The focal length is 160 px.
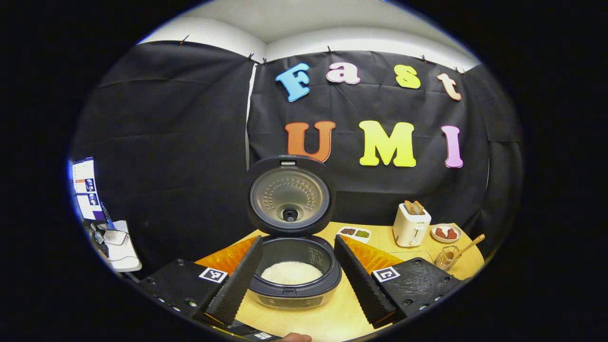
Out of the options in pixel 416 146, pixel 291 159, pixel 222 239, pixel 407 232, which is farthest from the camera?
pixel 222 239

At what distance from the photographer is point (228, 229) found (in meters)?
0.903

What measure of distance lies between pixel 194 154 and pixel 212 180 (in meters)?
0.213

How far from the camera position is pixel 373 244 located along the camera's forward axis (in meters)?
0.519

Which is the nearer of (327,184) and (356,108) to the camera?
(327,184)

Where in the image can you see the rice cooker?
[294,280]

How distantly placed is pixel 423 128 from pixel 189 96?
1.384 metres

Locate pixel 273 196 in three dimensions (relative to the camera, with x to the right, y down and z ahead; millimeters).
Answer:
(-72, 66, 357)

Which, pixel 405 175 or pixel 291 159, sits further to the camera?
pixel 405 175

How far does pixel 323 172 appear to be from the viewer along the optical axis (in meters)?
0.312

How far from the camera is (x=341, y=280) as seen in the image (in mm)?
334

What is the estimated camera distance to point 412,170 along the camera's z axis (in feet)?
2.270

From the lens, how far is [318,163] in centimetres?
30.3

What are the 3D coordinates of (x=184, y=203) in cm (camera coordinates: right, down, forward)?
(-69.0, 20.1, 66.7)

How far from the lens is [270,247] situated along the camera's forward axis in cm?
34.3

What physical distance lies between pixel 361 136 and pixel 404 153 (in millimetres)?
274

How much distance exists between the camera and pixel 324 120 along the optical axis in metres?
0.832

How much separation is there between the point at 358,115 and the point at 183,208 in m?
1.183
